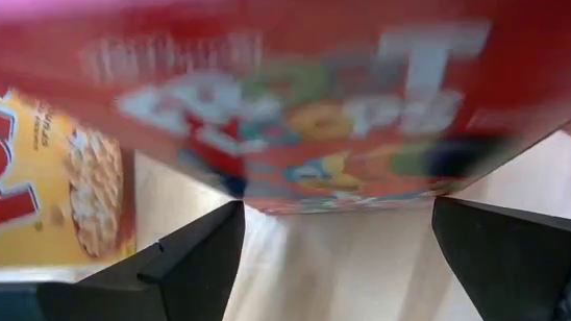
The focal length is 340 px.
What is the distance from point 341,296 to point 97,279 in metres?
0.091

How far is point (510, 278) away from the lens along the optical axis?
0.226 ft

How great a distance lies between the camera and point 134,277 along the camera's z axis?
6.3 cm

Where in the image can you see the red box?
(303, 91)

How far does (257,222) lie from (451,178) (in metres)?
0.082

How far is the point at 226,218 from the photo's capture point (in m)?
0.093

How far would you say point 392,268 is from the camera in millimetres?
126

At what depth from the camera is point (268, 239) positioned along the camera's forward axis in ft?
0.462

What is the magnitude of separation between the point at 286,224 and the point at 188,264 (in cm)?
7.2

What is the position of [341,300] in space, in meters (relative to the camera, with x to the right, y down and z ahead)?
(0.022, 0.054, 0.129)

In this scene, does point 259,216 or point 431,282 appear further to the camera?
point 259,216

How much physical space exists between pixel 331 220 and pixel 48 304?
0.348ft

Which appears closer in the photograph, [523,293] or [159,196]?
[523,293]

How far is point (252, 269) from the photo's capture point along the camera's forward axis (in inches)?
5.51

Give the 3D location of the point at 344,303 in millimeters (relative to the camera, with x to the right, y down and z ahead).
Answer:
(23, 55, 128)

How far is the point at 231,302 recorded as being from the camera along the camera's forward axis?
13.9 cm

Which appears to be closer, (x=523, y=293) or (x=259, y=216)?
(x=523, y=293)

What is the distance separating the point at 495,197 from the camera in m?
0.121
